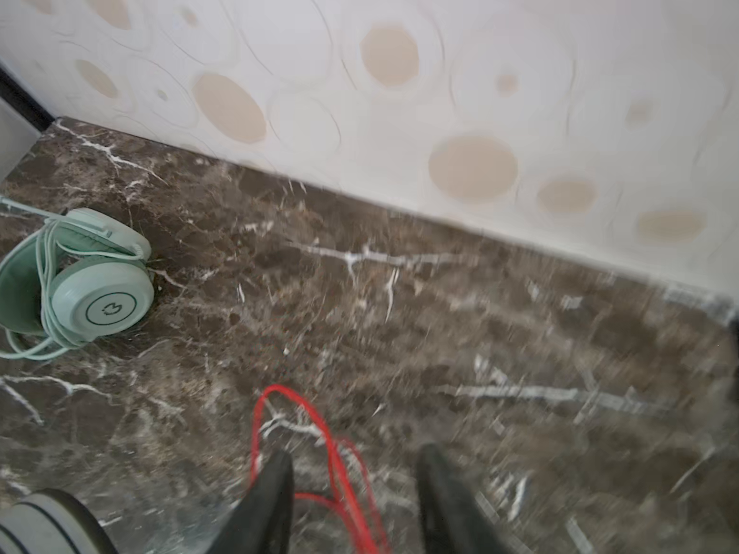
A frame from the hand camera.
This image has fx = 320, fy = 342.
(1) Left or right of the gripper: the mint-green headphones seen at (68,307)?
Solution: Left!
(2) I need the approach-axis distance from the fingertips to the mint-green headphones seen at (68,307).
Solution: Close to 247mm.
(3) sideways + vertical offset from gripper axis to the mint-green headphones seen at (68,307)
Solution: Shift 315mm to the left and 98mm down.
